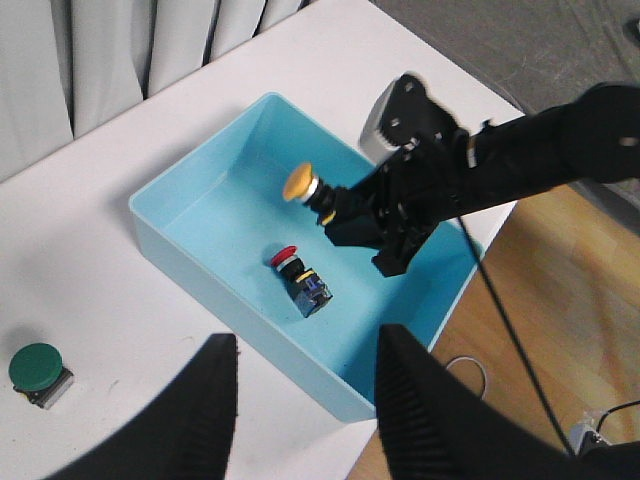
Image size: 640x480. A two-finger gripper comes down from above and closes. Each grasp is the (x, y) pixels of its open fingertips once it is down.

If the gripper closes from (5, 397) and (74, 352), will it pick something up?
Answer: Yes

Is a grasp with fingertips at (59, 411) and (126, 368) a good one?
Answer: No

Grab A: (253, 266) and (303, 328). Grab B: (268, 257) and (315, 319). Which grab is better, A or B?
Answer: B

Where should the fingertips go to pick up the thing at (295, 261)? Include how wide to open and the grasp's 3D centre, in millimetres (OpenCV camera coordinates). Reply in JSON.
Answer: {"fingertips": [[271, 295], [320, 270]], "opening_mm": 69, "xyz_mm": [-27, 74, 560]}

